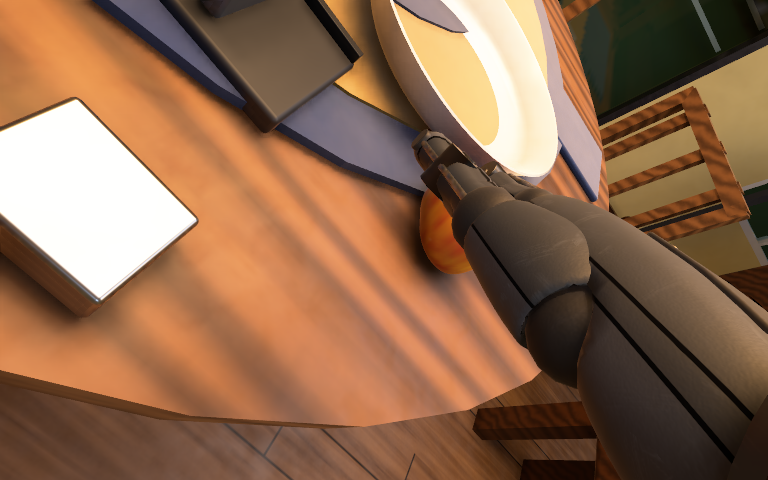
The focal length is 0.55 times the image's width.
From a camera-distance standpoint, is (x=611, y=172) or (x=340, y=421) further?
(x=611, y=172)

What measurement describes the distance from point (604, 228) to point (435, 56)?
0.401 meters

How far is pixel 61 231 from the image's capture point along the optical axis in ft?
0.517

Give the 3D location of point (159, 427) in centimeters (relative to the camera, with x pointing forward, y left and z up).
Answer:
(83.6, 43.2, -36.1)

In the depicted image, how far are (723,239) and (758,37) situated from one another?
51.04 inches

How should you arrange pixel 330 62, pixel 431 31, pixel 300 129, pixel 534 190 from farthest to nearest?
pixel 431 31
pixel 330 62
pixel 300 129
pixel 534 190

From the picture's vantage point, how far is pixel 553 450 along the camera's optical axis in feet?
5.751

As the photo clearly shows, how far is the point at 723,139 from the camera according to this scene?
258.9 cm

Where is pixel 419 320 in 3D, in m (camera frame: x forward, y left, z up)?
(0.318, -0.026, -0.059)

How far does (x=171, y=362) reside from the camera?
0.195 m

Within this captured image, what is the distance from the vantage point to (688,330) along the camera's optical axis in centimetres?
6.0

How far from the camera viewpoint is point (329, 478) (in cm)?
104.5

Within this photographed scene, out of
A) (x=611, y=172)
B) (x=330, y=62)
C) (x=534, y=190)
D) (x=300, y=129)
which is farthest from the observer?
(x=611, y=172)

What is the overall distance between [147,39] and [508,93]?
0.415 meters

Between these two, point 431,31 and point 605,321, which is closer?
point 605,321

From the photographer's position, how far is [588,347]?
69mm

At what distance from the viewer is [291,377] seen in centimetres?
23.3

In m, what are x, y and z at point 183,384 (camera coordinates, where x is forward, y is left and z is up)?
(0.195, 0.090, -0.065)

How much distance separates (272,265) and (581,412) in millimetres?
1268

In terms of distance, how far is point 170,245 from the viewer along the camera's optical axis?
7.25 inches

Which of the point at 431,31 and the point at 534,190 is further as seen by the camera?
the point at 431,31

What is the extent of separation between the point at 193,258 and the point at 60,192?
0.218 feet

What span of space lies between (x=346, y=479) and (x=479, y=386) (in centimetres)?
89.1
